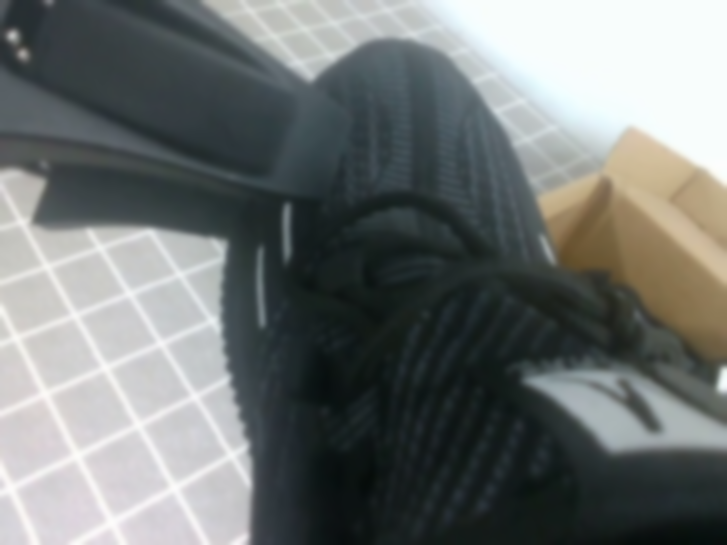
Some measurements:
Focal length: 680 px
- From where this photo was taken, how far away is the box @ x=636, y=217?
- The box @ x=636, y=217 has a depth from the camera of 18.8 inches.
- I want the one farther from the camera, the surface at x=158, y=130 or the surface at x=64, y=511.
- Out of the surface at x=158, y=130 and the surface at x=64, y=511, the one further from the camera is the surface at x=64, y=511.
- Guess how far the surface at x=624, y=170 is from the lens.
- The camera's distance to the surface at x=624, y=170 comes out to 20.5 inches.
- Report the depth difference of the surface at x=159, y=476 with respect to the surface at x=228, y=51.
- Taking the surface at x=228, y=51 as the reference, the surface at x=159, y=476 is farther away by 10.6 inches.
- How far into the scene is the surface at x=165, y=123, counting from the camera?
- In this image, the depth of the surface at x=165, y=123 is roughly 5.6 inches.
